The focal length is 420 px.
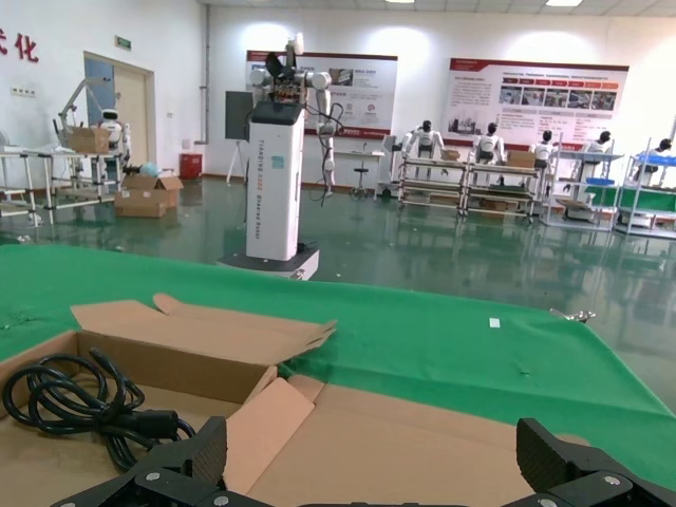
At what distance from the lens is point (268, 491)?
0.321 metres

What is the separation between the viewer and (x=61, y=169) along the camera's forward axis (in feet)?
16.715

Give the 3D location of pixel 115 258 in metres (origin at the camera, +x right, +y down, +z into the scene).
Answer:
(-0.493, 0.005, 0.903)

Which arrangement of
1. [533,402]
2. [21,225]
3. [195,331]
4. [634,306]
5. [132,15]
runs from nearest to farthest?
[533,402] < [195,331] < [634,306] < [21,225] < [132,15]

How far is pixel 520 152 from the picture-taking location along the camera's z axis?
19.253ft

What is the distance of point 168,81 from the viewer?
20.891 feet

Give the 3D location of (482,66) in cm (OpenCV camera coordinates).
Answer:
(209.1, -280.1, 605.4)

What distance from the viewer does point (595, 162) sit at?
550.2cm

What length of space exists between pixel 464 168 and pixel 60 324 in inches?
227.12

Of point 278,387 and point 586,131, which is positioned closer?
point 278,387

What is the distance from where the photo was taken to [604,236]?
5.141m

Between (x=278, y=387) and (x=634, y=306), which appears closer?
(x=278, y=387)

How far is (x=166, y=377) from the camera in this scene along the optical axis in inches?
18.35

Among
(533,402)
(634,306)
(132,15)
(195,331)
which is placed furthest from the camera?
(132,15)

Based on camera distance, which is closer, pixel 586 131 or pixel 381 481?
pixel 381 481

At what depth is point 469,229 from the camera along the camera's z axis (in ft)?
16.635

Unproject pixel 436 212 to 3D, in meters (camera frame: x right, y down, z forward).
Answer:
(1.368, -0.613, 5.876)

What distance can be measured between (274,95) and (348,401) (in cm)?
242.6

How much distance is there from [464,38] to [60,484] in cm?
693.5

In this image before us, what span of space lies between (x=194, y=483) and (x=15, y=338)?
1.959 ft

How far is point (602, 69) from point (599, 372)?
6754mm

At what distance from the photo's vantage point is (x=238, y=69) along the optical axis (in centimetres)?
677.5

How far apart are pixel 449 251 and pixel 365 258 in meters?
0.927
